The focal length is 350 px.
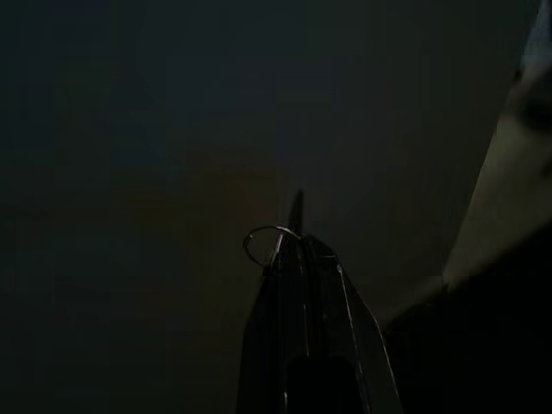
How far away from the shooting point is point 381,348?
71 millimetres

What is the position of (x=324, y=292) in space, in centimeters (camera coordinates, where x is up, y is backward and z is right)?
(-1.9, -7.8, 1.0)

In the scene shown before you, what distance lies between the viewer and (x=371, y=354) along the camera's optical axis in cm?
6.9

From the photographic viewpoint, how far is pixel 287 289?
80 mm

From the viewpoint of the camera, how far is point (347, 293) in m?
0.079

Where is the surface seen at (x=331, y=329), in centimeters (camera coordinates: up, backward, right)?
(-2.5, -7.1, 1.1)

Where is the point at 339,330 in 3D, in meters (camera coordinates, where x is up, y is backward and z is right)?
(-0.025, -0.071, 0.012)

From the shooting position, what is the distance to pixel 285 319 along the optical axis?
0.073 metres

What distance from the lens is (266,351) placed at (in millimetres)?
68

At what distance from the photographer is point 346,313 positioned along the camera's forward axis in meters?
0.075

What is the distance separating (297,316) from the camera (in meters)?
0.074

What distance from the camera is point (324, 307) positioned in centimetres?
7.5
